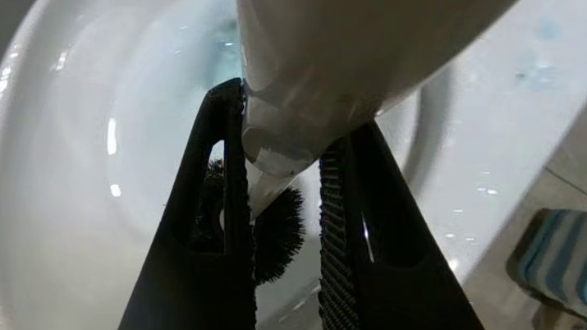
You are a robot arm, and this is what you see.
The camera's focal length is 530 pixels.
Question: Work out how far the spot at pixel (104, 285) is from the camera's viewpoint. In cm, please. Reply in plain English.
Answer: In this image, the depth of the spot at pixel (104, 285) is roughly 39.6 centimetres.

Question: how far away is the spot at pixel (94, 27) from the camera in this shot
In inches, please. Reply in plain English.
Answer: The spot at pixel (94, 27) appears at a camera distance of 15.6 inches.

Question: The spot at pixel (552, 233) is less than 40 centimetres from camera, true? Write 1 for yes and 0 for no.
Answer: 0

